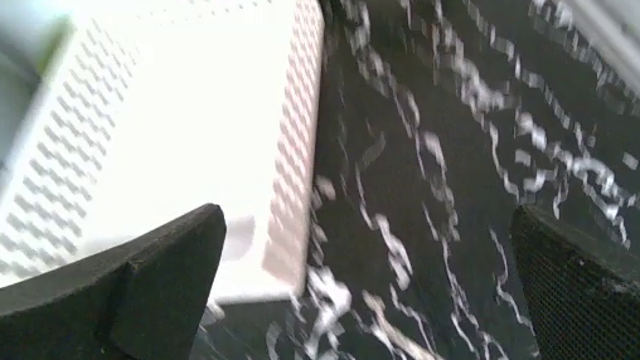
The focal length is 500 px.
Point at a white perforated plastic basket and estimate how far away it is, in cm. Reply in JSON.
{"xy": [175, 107], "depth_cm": 45.6}
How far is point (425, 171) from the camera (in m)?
0.36
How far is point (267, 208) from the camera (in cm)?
28.4
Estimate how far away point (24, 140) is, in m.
0.36
